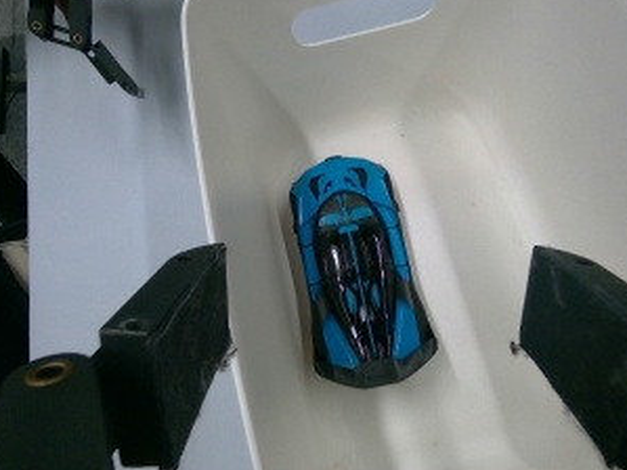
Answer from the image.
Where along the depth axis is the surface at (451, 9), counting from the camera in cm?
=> 27.3 centimetres, roughly.
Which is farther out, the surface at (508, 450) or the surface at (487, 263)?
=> The surface at (487, 263) sits farther back.
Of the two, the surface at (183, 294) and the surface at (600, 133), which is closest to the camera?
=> It's the surface at (183, 294).
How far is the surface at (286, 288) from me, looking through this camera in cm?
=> Depth: 28.1 centimetres.
